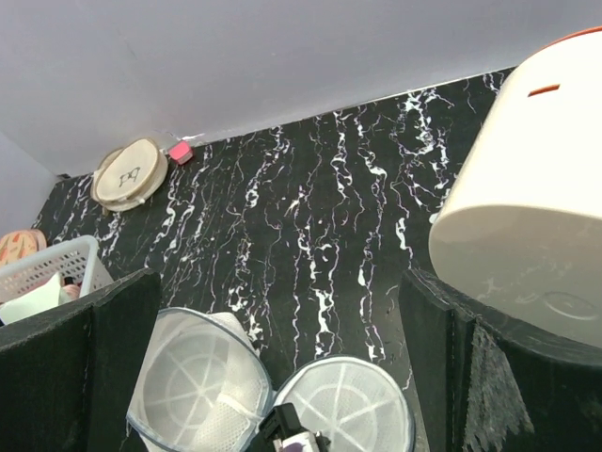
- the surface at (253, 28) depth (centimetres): 68.1
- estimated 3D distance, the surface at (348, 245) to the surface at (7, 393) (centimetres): 51.7
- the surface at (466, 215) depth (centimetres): 28.7
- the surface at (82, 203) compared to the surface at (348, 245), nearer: surface at (348, 245)
